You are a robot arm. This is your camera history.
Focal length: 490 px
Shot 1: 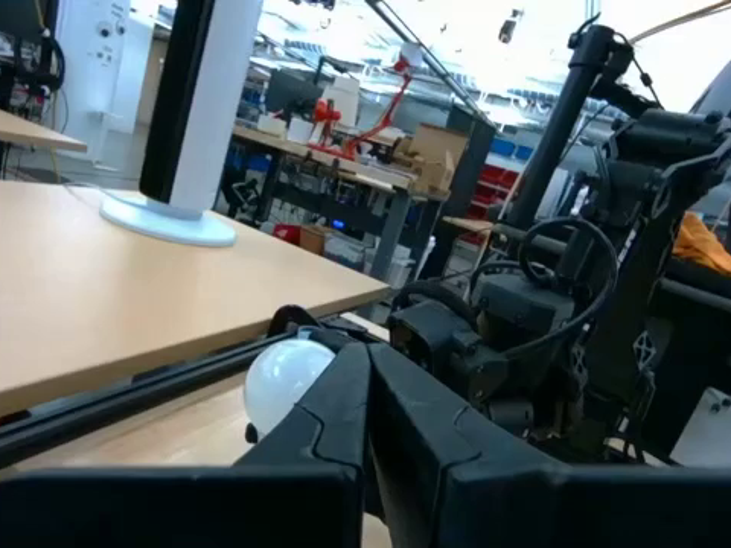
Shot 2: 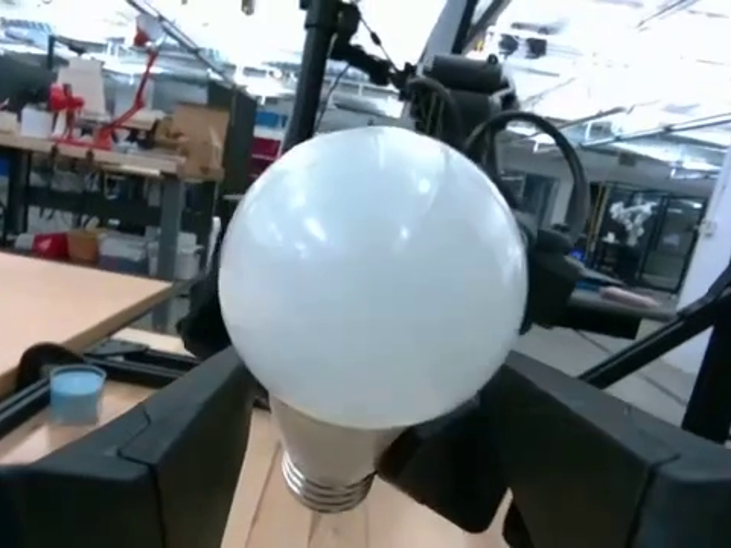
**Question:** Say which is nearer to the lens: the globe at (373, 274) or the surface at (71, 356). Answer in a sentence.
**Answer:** That's the globe at (373, 274).

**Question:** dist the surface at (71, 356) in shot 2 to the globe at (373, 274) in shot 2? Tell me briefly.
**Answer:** Around 57.3 cm, point to point.

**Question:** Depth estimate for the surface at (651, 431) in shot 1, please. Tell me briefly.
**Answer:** Somewhere near 89.8 cm.

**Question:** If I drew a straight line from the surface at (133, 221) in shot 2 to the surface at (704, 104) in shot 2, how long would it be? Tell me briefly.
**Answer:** Somewhere around 536.8 cm.

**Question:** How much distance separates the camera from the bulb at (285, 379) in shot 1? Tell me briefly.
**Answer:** 26.7 cm, roughly.

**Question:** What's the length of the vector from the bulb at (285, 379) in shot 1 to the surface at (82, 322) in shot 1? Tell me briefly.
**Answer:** Around 38.0 cm.

